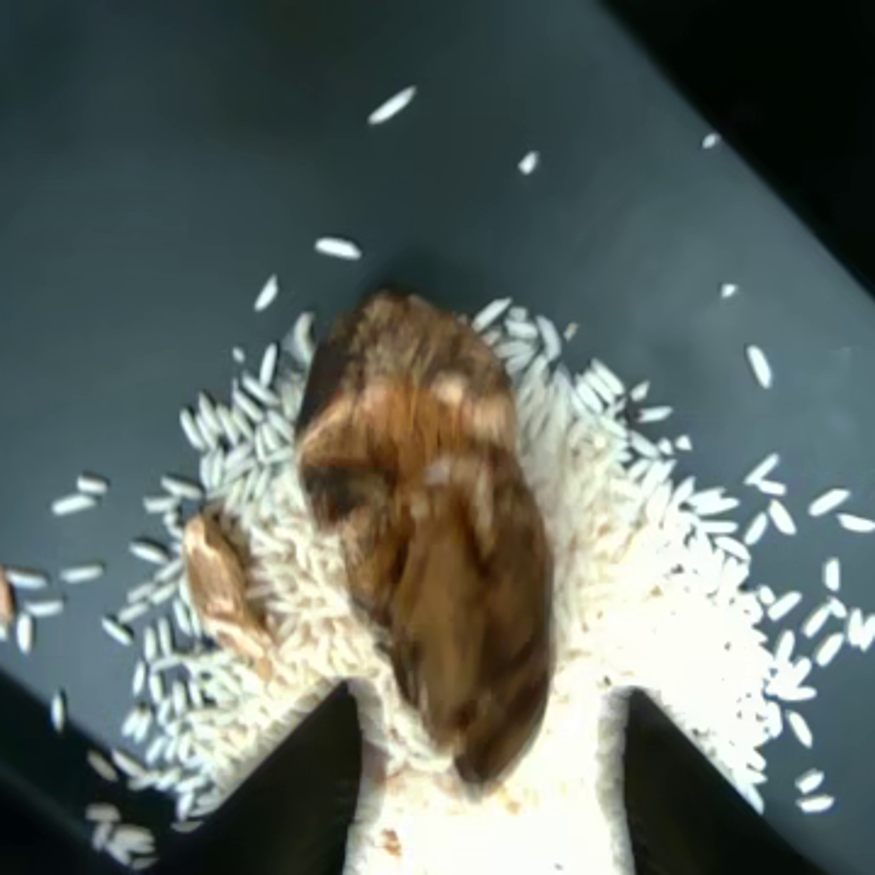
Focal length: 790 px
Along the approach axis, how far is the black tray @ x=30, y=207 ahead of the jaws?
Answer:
0.049 m
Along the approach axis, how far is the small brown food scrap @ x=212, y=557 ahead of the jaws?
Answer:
0.034 m
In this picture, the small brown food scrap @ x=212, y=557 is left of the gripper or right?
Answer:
Left
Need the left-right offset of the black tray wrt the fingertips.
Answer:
0.068 m left
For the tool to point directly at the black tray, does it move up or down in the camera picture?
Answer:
Up
